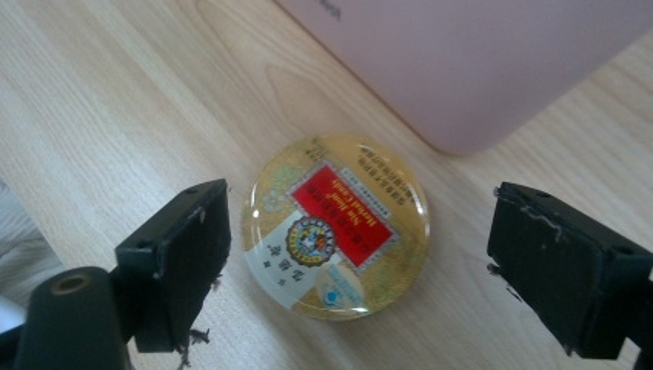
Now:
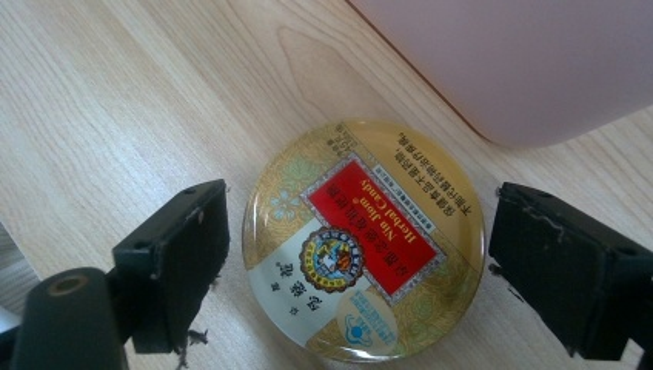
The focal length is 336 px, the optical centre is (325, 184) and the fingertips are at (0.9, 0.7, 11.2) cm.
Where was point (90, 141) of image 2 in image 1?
[113, 160]
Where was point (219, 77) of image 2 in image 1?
[219, 106]
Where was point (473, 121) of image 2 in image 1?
[423, 134]
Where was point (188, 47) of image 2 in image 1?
[194, 83]
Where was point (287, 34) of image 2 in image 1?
[273, 71]
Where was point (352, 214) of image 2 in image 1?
[326, 206]
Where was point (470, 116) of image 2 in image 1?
[420, 130]
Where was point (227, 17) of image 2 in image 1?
[225, 59]
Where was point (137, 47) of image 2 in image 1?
[152, 84]
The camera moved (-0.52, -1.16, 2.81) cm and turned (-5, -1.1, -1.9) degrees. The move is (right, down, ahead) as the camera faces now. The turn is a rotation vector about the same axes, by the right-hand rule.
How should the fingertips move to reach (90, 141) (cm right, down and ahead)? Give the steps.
Match in image 1: (113, 160)
Lens distortion: small
With the camera's turn undone = (113, 160) rotated by (5, 1.1, 1.9) degrees = (121, 124)
Parallax in x = 121 - 90 = 31 px
Pixels from centre = 121 - 325 = -204 px
Depth = (focal length * move right - pixels from centre * move ahead) / parallax = (336 * (-0.52) - (-204) * 2.81) / 31 = (-174.72 - (-573.24)) / 31 = 398.52 / 31 = 12.9 cm
Right of the camera ~ -9.2 cm
Down from the camera ~ -1.7 cm
From the fingertips = (right, down, depth) - fingertips = (-9.2, -1.7, 12.9) - (0.9, 0.7, 11.2) = (-10.1, -2.4, 1.7) cm
Between the fingers? no
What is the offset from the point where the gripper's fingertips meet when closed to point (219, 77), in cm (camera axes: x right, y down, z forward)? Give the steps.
Match in image 1: (219, 106)
Lens distortion: small
With the camera's turn undone = (219, 106) rotated by (5, 1.1, 1.9) degrees = (227, 71)
Parallax in x = 227 - 219 = 8 px, too small to triangulate
Depth by eye ~ 13.1 cm
Right of the camera = (x - centre x) * depth / focal length = (219 - 325) * 13.1 / 336 = -4.1 cm
Down from the camera = (y - centre y) * depth / focal length = (77 - 184) * 13.1 / 336 = -4.2 cm
From the fingertips = (right, down, depth) - fingertips = (-4.1, -4.2, 13.1) - (0.9, 0.7, 11.2) = (-5.0, -4.9, 1.9) cm
Between the fingers? no
